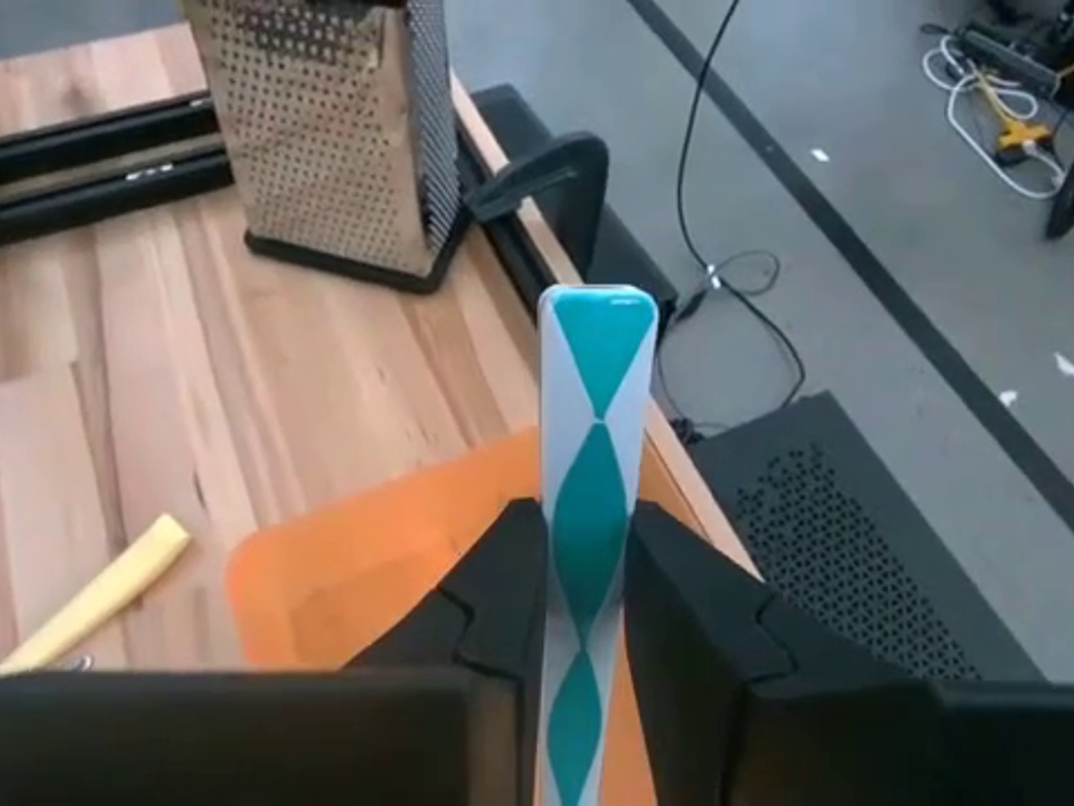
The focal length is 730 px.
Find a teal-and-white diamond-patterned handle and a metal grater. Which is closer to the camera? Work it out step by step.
Teal-and-white diamond-patterned handle: at (594, 316), depth ≈ 8.9 cm
Metal grater: at (325, 70), depth ≈ 33.5 cm
Depths: 8.9 < 33.5
Closer: teal-and-white diamond-patterned handle
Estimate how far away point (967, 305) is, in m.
1.564
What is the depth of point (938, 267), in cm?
161.6
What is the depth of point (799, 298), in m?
1.553
